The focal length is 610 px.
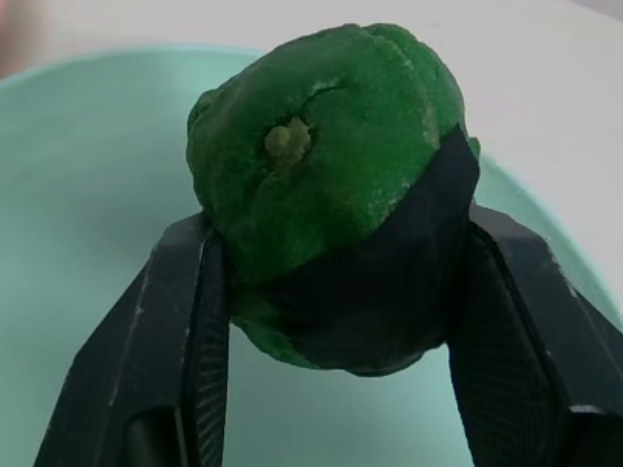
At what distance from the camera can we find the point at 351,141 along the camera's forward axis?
0.072 meters

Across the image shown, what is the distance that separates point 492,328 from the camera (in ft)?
0.240

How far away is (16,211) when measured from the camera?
0.152 metres

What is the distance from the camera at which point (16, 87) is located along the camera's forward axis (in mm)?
158

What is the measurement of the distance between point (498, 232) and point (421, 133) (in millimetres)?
16

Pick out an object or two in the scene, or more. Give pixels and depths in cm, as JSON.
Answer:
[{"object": "green toy", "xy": [320, 167], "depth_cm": 7.3}]

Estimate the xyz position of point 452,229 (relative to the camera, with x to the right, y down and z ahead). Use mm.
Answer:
(17, -1, 78)

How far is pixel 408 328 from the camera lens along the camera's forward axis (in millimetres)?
81

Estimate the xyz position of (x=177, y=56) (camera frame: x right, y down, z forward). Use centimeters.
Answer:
(-4.2, -5.6, 18.6)

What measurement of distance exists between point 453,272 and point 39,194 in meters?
0.119

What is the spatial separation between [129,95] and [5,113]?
0.120 ft

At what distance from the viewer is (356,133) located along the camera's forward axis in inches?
2.86

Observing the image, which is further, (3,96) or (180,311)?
(3,96)

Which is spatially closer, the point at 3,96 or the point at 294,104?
the point at 294,104

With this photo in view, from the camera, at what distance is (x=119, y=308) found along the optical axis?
0.068m

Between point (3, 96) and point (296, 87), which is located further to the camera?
point (3, 96)

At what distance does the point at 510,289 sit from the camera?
0.071 m
